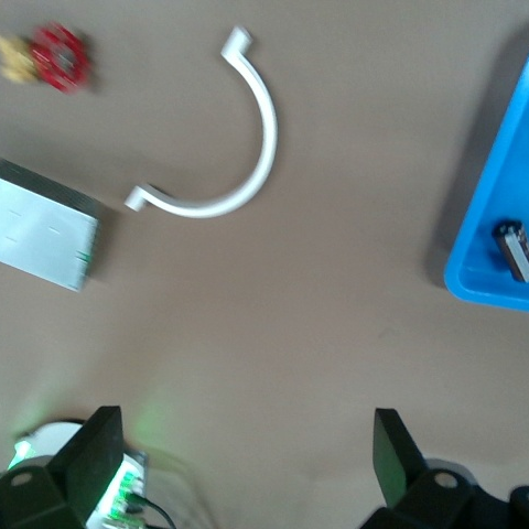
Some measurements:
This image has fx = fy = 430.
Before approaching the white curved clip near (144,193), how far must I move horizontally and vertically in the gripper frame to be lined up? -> left 11.9 cm / up 11.4 cm
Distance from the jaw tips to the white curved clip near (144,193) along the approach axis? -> 27.0 cm
